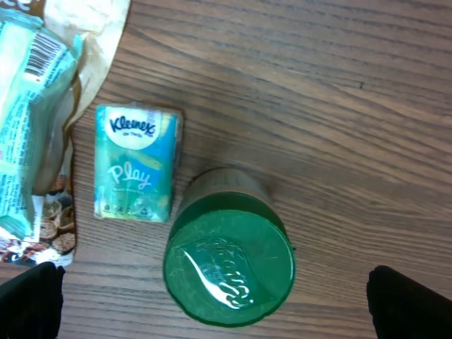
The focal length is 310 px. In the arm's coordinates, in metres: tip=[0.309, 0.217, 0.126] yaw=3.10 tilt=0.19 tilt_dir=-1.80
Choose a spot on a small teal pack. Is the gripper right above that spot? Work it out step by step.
Small teal pack: pixel (137, 127)
Going straight down, the gripper lands at: (218, 218)
Gap right in the image ≈ -0.050 m
Gap up in the image ≈ 0.036 m
Image right, in the arm's axes = (cos(yaw), sin(yaw)) = (cos(3.10), sin(3.10)) = (-0.999, 0.042)
Image up, in the arm's axes = (-sin(yaw), cos(yaw)) = (-0.042, -0.999)
Move = gap right × image right + gap up × image up = -0.050 × (-0.999, 0.042) + 0.036 × (-0.042, -0.999) = (0.048, -0.038) m
Goal = tip + move = (0.309, 0.217) + (0.048, -0.038) = (0.357, 0.179) m
Distance to move = √(0.048² + (-0.038)²) = 0.061 m
Lined up (within 0.02 m)? 0.061 ≥ 0.02, so no
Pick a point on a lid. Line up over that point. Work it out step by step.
Lid: pixel (230, 255)
Going straight down, the gripper lands at: (218, 218)
Gap right in the image ≈ 0.006 m
Gap up in the image ≈ -0.019 m
Image right, in the arm's axes = (cos(yaw), sin(yaw)) = (cos(3.10), sin(3.10)) = (-0.999, 0.042)
Image up, in the arm's axes = (-sin(yaw), cos(yaw)) = (-0.042, -0.999)
Move = gap right × image right + gap up × image up = 0.006 × (-0.999, 0.042) + (-0.019) × (-0.042, -0.999) = (-0.005, 0.019) m
Goal = tip + move = (0.309, 0.217) + (-0.005, 0.019) = (0.304, 0.236) m
Distance to move = √((-0.005)² + 0.019²) = 0.01965 m
Lined up before moving (within 0.02 m)? 0.01965 < 0.02, so yes
